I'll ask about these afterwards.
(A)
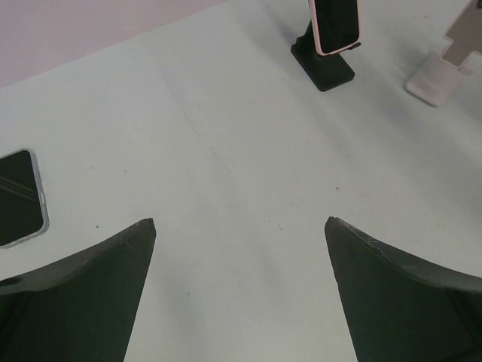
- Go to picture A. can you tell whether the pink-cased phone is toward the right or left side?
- right
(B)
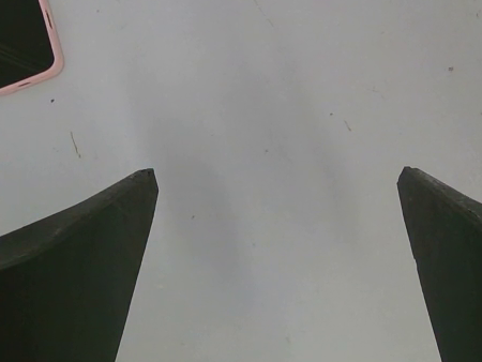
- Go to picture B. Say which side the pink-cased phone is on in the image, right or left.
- left
